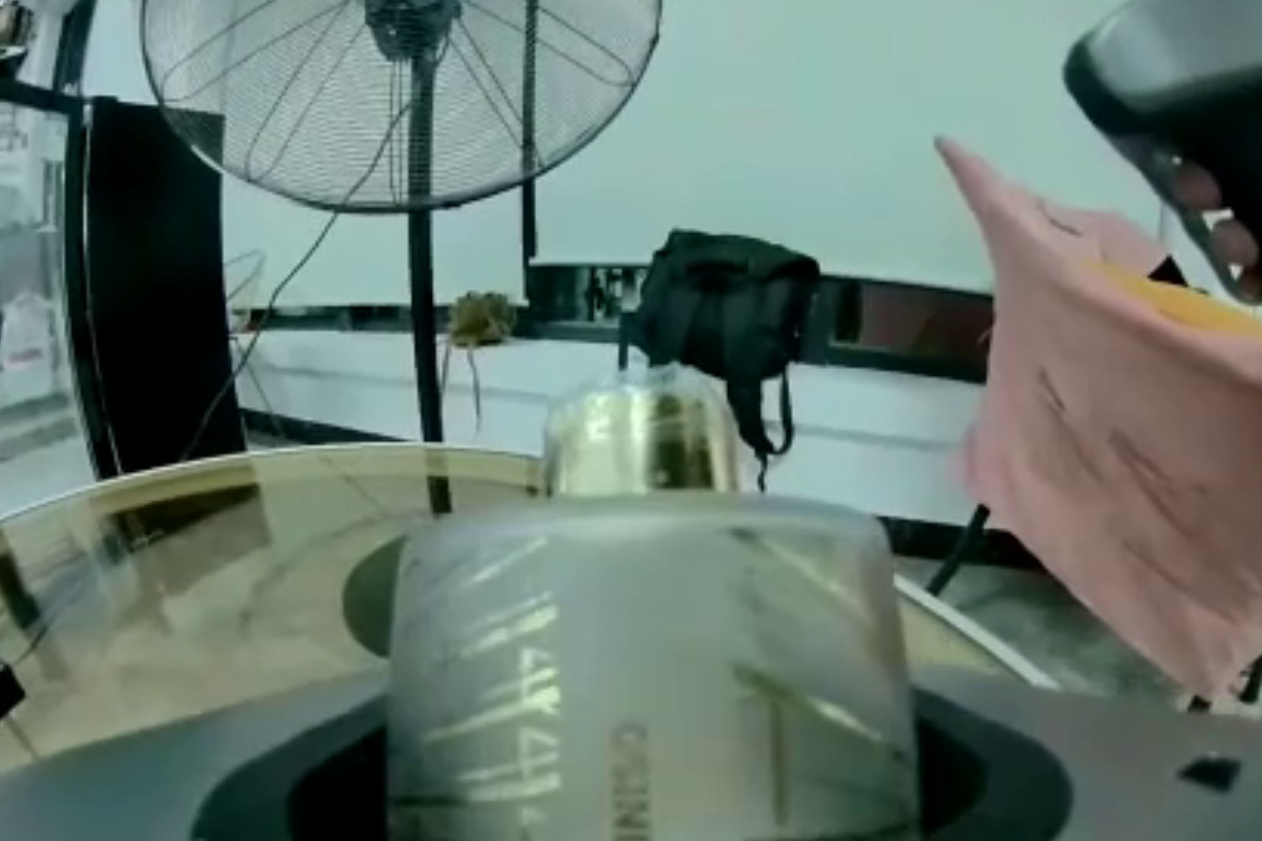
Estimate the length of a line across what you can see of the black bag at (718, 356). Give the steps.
Actual size ≈ 34.4 cm
Edges: (637, 344), (787, 367)
Apparent size = √((787 - 637)² + (367 - 344)²) = 152 px
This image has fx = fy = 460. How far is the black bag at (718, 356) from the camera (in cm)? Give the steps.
Depth = focal length · actual size / apparent size = 460 · 34.4 / 152 = 104.1 cm
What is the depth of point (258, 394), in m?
1.570
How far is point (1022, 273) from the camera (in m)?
0.522
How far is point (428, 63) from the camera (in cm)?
55.4
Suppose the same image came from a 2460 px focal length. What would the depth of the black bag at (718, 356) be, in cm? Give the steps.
Depth = focal length · actual size / apparent size = 2460 · 34.4 / 152 = 556.7 cm
